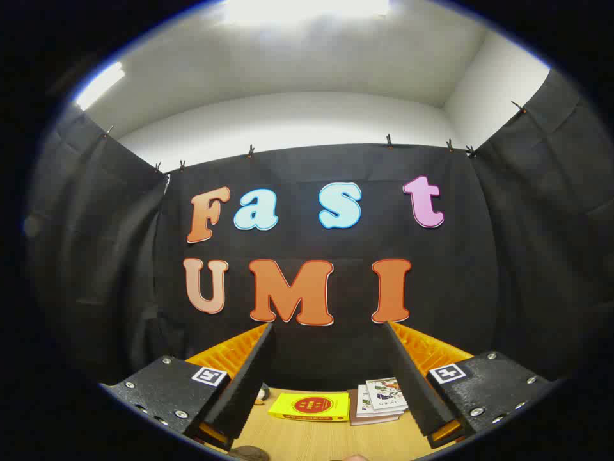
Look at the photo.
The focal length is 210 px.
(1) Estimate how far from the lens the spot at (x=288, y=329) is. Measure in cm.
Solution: 83.7cm.
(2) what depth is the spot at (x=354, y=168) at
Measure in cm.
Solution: 106.8cm.
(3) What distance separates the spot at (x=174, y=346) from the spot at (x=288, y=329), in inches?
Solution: 33.2in.
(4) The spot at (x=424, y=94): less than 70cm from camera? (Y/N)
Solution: N.
